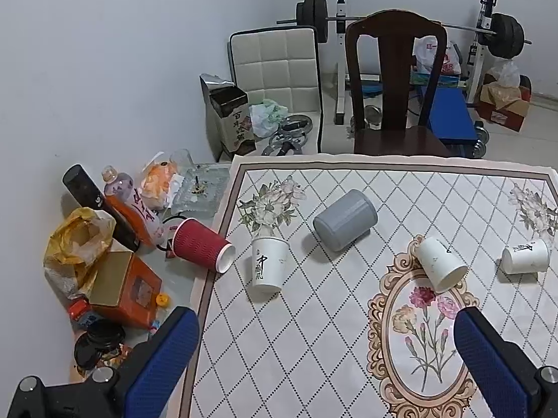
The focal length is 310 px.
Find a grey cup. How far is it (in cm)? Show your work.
Location: (345, 219)
Endpoints: (331, 204), (357, 239)
Size in pixels = √((357 - 331)² + (239 - 204)²) = 44 px
Actual size ≈ 8.1 cm
Distance from the camera = focal length × actual size / size in pixels = 310 × 8.1 / 44 = 57.1 cm
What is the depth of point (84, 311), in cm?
45.3
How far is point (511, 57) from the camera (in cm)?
160.0
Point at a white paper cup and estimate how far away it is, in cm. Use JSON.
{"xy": [441, 263], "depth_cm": 50.0}
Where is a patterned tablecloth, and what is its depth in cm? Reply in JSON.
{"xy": [323, 355], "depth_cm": 47.9}
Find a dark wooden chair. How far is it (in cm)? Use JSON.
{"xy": [393, 83], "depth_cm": 118.0}
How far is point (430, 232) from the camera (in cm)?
61.1
